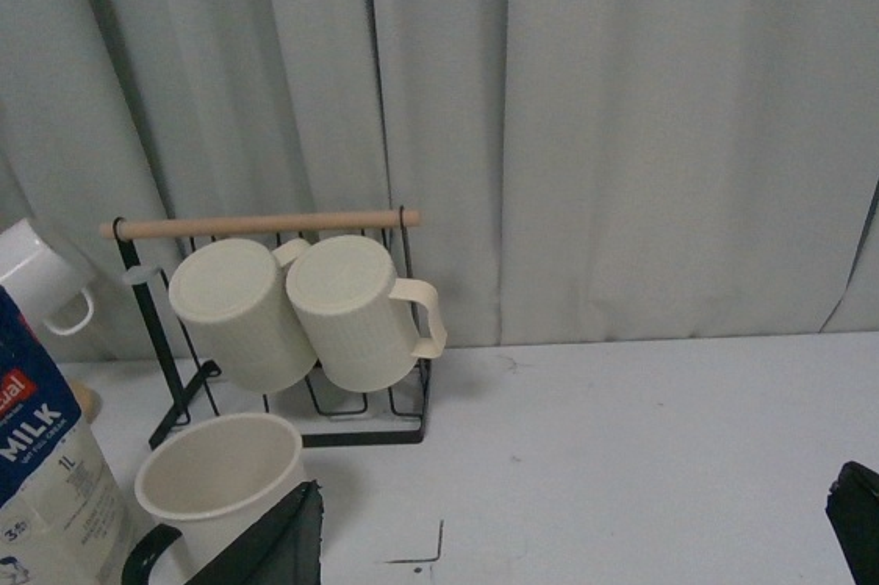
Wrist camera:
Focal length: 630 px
If I want the fingers aimed exactly at the milk at (x=49, y=487), how do I shift them without going forward? Left by 25 centimeters, then down by 16 centimeters
What is the forward (approach-axis) distance from the jaw tips to the cup at (x=219, y=480)? 24 centimeters
In image terms, is the cup at (x=219, y=480) left of the end effector? (Y/N) Y
what is distance of the milk at (x=49, y=487) to the camera 33 centimeters
